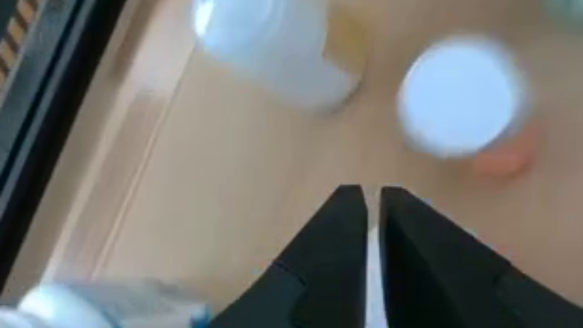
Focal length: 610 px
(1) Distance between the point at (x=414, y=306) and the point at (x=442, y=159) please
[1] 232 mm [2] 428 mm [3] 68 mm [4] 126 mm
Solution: [4]
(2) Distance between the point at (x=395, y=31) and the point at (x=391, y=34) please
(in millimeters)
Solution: 2 mm
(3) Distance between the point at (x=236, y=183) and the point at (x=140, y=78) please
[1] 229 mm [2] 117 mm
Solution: [2]
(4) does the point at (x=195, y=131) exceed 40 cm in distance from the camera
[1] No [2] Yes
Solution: [1]
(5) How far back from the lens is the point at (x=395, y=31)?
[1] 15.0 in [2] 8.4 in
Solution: [2]
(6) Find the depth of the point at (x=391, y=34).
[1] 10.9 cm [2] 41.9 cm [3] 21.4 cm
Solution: [3]
